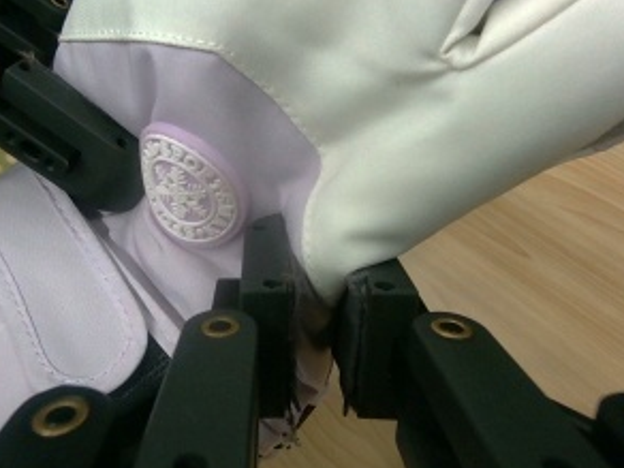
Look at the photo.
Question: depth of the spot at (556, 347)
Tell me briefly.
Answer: 10.7 inches.

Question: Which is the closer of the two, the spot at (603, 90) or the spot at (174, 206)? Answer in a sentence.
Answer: That would be the spot at (603, 90).

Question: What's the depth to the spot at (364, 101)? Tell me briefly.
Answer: 3.1 inches from the camera.

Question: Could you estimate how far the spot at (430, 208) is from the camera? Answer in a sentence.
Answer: The camera is 3.3 inches from the spot at (430, 208).

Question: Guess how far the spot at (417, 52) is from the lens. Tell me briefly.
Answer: Estimated at 2.8 inches.

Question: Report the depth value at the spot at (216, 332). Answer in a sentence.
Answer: Its depth is about 2.6 inches.

